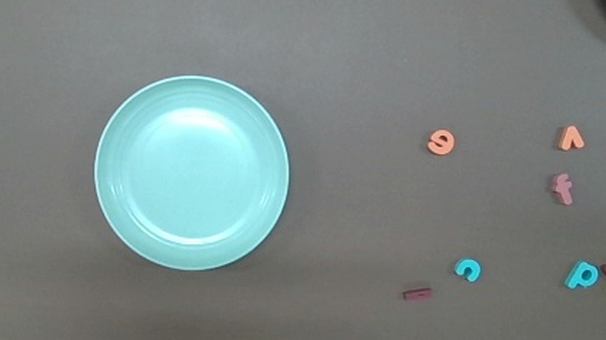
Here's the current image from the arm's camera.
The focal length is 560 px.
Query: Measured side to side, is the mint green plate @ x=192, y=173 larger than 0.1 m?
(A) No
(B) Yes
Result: B
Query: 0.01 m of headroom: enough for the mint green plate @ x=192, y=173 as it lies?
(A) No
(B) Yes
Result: A
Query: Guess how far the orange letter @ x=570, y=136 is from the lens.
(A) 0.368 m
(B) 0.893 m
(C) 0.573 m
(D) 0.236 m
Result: C
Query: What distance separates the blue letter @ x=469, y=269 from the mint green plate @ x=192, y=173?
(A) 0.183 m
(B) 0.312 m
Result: B
